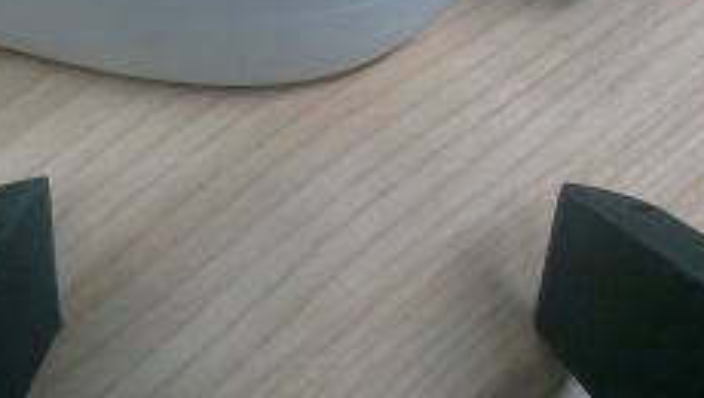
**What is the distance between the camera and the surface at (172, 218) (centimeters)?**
I'd say 11.8 cm.

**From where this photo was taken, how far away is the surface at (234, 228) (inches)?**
Roughly 4.6 in.

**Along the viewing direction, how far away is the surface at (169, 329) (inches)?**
About 4.2 in from the camera.

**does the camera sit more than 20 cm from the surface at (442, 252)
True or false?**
False

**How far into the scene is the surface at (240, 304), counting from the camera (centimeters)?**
The surface at (240, 304) sits about 11.1 cm away.

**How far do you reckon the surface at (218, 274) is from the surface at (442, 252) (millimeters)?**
About 40 mm.

